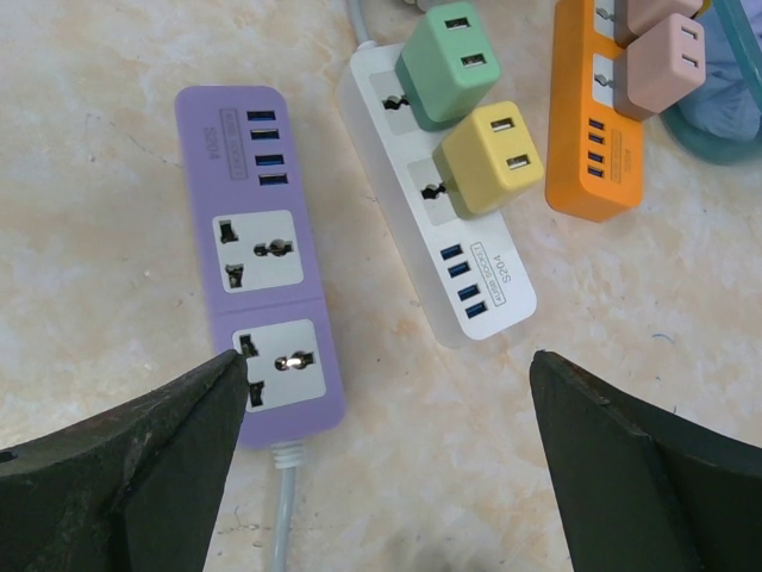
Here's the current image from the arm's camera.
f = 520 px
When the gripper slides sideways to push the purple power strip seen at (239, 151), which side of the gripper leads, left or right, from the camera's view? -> left
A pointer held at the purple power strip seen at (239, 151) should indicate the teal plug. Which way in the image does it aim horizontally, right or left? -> right
